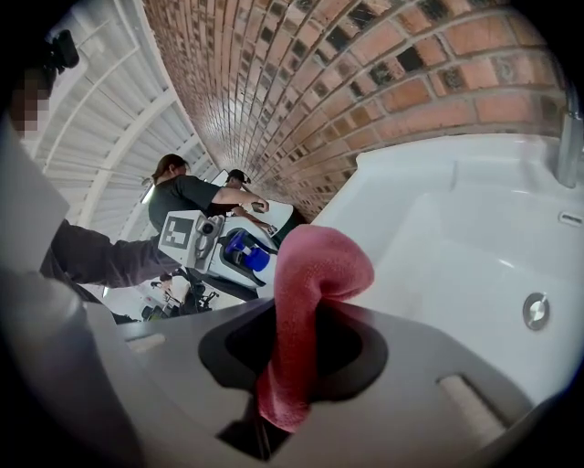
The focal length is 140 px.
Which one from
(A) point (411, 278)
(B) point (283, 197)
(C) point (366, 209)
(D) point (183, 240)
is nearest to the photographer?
(A) point (411, 278)

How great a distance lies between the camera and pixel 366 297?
18.1 cm

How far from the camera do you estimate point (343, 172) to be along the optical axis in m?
0.53

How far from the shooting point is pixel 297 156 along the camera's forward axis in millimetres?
677

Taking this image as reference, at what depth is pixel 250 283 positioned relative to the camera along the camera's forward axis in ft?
0.62

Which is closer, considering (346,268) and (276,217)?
(346,268)

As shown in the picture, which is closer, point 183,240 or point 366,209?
point 183,240

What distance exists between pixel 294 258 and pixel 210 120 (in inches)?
66.10

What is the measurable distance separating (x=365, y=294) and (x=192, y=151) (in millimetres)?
4570

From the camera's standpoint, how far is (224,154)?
195.3cm

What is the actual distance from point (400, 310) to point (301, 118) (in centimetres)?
60.4

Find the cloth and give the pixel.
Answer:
[309, 293]

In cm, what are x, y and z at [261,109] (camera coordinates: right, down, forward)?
(-15.2, -56.0, 51.5)

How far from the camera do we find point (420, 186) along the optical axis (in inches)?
8.42

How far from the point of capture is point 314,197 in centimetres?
95.8

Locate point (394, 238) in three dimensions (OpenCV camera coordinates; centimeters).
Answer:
(17.3, 1.4, 20.8)

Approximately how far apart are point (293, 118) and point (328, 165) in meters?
0.24

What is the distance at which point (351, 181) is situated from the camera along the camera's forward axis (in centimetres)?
38.3
